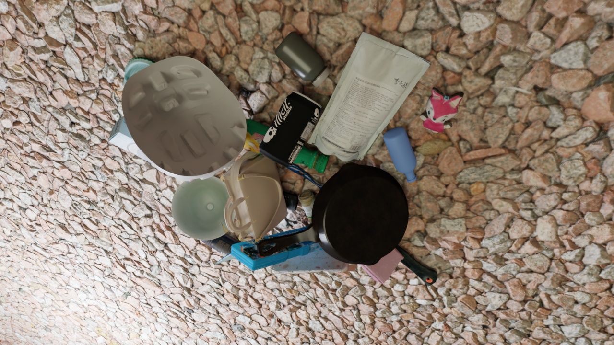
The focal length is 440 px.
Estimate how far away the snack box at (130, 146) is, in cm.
107.2
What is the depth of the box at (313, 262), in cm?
118.2
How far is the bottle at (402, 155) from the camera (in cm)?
93.3
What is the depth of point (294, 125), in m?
0.880
